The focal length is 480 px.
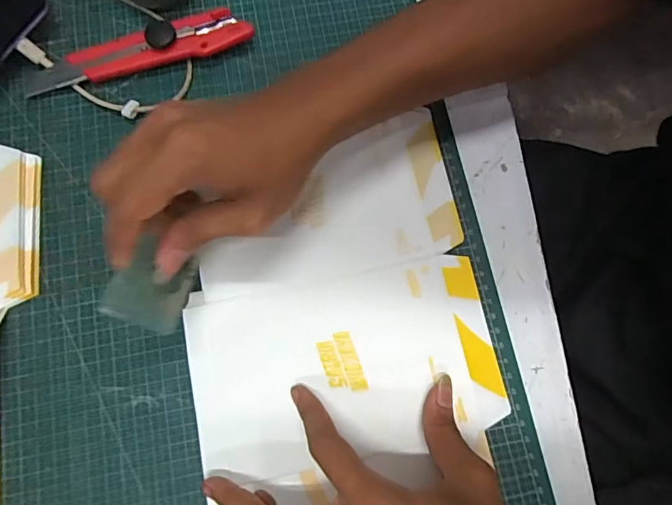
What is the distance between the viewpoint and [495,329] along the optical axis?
31.9 cm

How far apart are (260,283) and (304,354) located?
5.6cm

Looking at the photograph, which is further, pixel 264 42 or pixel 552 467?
pixel 264 42

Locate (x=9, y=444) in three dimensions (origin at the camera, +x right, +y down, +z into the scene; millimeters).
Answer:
(-204, 120, 300)

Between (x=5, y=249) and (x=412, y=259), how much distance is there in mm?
272

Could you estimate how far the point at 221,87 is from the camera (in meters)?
0.366

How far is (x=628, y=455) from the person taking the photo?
36.7 centimetres

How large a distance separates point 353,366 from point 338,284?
0.054 meters

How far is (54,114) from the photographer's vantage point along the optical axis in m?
0.361

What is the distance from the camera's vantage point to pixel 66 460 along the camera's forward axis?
29.8 cm

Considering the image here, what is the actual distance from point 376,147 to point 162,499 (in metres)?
0.269

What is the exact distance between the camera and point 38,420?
30.5 cm

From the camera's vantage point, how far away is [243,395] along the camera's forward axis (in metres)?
0.304

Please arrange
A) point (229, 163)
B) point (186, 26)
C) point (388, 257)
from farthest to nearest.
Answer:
1. point (186, 26)
2. point (388, 257)
3. point (229, 163)

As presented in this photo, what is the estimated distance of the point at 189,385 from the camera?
12.17 inches

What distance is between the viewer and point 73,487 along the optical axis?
0.964 ft

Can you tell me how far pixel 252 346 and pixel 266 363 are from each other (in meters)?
0.015

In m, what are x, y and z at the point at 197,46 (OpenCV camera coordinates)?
(-0.103, -0.153, 0.359)

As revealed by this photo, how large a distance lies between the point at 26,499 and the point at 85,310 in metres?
0.117

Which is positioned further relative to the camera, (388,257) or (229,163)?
(388,257)

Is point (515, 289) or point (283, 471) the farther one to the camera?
point (515, 289)

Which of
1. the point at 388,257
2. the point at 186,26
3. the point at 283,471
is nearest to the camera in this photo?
the point at 283,471

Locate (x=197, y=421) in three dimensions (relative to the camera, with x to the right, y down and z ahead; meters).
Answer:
(-0.087, 0.107, 0.302)
